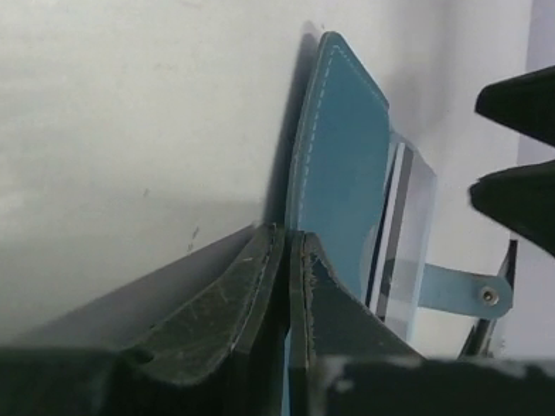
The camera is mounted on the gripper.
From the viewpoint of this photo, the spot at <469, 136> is 15.9 inches away.
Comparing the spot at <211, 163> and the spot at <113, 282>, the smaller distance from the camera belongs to the spot at <113, 282>.
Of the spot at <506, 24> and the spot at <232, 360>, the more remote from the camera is the spot at <506, 24>.
